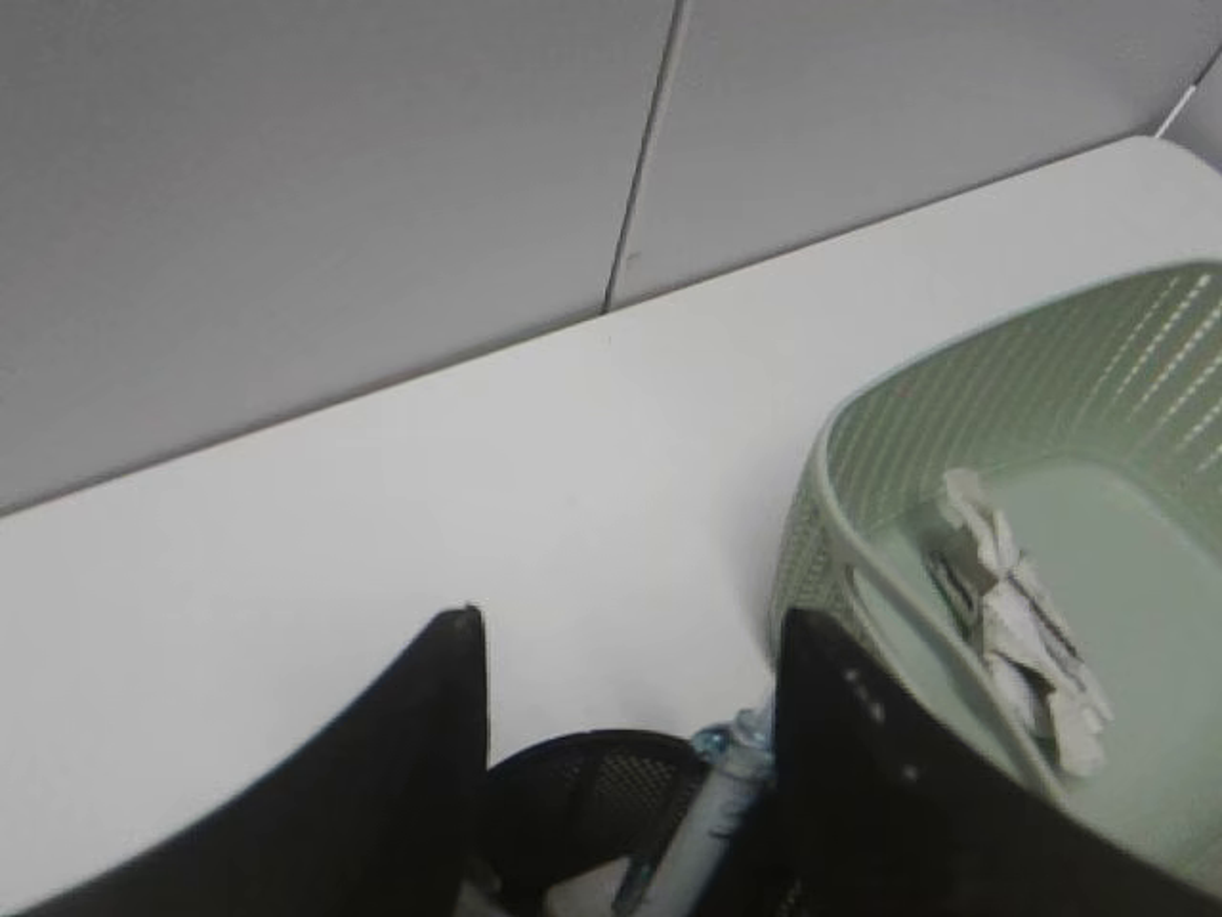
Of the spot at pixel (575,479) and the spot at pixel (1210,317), the spot at pixel (575,479) is lower.
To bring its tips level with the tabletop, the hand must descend 149mm.
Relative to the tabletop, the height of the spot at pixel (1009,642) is 27mm.
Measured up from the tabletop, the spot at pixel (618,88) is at 102mm.
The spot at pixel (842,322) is 0mm above the tabletop.
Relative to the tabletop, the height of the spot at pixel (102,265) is 80mm.
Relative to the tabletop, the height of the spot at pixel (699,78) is 99mm.
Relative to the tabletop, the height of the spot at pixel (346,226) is 74mm.
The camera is 262mm above the tabletop.
